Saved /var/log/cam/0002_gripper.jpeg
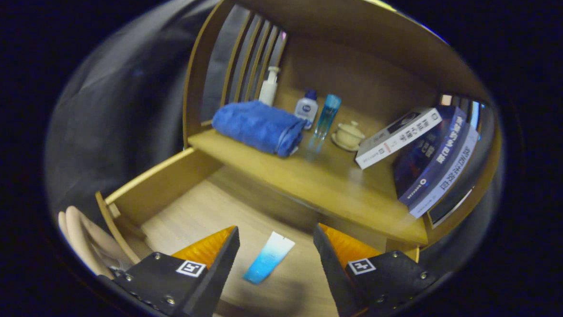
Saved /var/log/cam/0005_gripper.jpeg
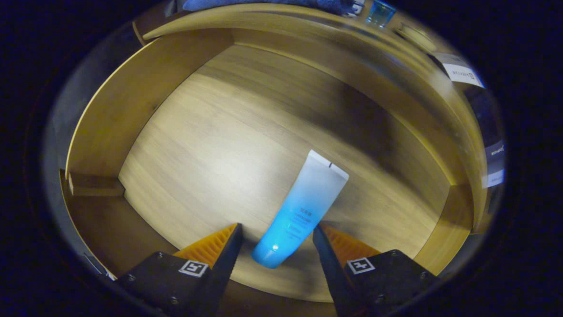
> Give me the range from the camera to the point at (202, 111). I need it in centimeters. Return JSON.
{"value_cm": 15.9}
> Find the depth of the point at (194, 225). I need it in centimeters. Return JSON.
{"value_cm": 14.3}
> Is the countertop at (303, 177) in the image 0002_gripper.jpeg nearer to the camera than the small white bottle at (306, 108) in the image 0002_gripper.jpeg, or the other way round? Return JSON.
{"value": "countertop"}
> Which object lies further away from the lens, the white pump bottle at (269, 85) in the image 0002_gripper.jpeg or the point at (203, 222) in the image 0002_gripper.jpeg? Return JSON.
{"value": "white pump bottle at (269, 85) in the image 0002_gripper.jpeg"}
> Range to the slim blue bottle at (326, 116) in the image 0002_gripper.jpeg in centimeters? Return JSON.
{"value_cm": 38.4}
